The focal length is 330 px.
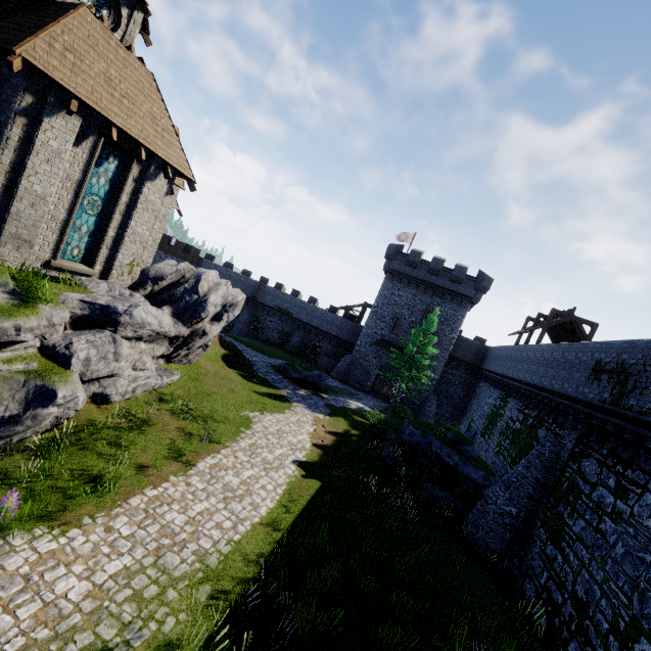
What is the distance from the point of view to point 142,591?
683cm

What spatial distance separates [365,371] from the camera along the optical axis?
125ft

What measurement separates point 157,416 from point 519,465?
15.7 m

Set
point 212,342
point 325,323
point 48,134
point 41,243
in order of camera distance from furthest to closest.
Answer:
point 325,323 → point 212,342 → point 41,243 → point 48,134

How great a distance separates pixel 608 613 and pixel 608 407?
5758mm

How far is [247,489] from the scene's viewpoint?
1150 centimetres

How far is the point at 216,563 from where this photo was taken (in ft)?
26.8

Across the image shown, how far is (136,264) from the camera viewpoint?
14967 mm

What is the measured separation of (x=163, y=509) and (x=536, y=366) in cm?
2013

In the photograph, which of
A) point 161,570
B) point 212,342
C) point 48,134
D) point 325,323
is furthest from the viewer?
point 325,323

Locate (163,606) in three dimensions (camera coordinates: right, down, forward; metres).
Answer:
(-3.33, 5.78, 6.72)

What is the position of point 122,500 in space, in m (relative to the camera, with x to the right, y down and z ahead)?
(-5.48, 4.72, 8.82)

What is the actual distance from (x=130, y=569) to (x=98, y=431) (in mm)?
4973

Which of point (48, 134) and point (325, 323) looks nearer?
point (48, 134)

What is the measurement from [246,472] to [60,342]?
7650 millimetres

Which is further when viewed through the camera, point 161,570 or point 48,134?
point 48,134

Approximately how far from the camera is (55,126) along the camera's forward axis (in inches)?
405

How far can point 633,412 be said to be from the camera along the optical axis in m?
9.76

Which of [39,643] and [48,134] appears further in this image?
[48,134]

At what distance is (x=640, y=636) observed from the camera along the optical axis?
727 cm

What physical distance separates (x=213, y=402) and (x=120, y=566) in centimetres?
974

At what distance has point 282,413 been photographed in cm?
2017

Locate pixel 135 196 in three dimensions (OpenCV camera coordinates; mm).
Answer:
(-7922, -5369, 13690)
